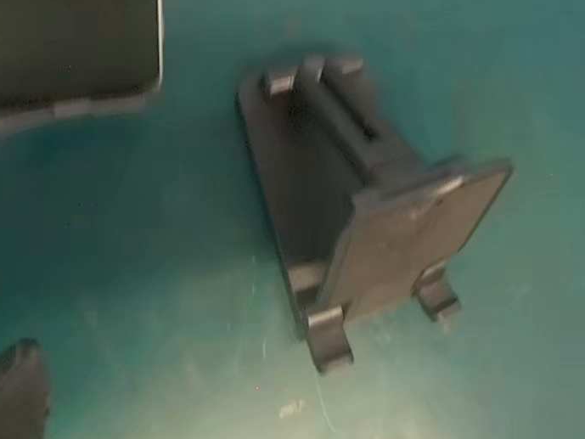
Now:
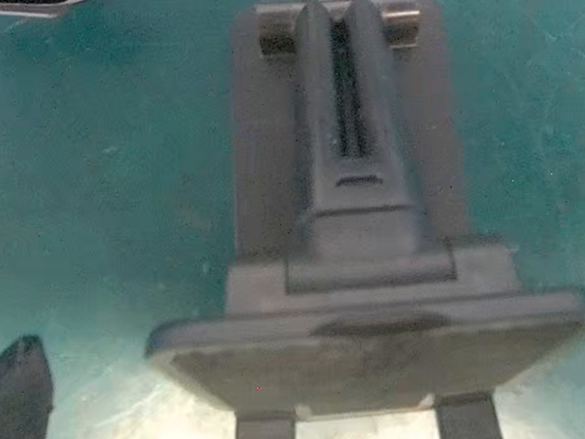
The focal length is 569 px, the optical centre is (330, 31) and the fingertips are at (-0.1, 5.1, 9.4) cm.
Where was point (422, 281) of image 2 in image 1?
[436, 179]
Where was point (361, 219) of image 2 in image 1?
[394, 163]
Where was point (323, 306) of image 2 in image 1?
[400, 199]
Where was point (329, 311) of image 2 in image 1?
[404, 198]
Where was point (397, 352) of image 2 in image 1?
[437, 209]
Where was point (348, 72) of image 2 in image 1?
[342, 101]
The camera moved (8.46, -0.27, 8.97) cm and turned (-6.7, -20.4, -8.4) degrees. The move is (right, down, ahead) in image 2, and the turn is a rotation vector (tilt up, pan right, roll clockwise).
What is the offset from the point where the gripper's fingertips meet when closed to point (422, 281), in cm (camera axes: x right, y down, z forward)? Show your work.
In image 1: (436, 179)
Lens distortion: small
Corrected for the turn = (436, 179) rotated by (6.7, 20.4, 8.4) degrees = (642, 156)
Shift in x = 642 − 422 = 220 px
Pixels from centre = 642 − 330 = 312 px
Depth = (focal length × move right − pixels from centre × move ahead) / shift = (569 × 8.46 − 312 × 8.97) / 220 = (4813.74 − 2798.64) / 220 = 2015.1 / 220 = 9.2 cm
Right of the camera ≈ 1.5 cm
Down from the camera ≈ 3.7 cm
From the fingertips = (right, down, depth) − fingertips = (1.5, 3.7, 9.2) − (-0.1, 5.1, 9.4) = (1.6, -1.4, -0.2) cm
Between the fingers? maybe
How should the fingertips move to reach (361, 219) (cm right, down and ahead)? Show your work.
In image 1: (394, 163)
Lens distortion: small
Corrected for the turn = (394, 163) rotated by (6.7, 20.4, 8.4) degrees = (595, 128)
Shift in x = 595 − 361 = 234 px
Pixels from centre = 595 − 330 = 265 px
Depth = (focal length × move right − pixels from centre × move ahead) / shift = (569 × 8.46 − 265 × 8.97) / 234 = (4813.74 − 2377.05) / 234 = 2436.69 / 234 = 10.4 cm
Right of the camera ≈ 0.6 cm
Down from the camera ≈ 3.2 cm
From the fingertips = (right, down, depth) − fingertips = (0.6, 3.2, 10.4) − (-0.1, 5.1, 9.4) = (0.7, -1.9, 1.0) cm
Between the fingers? no
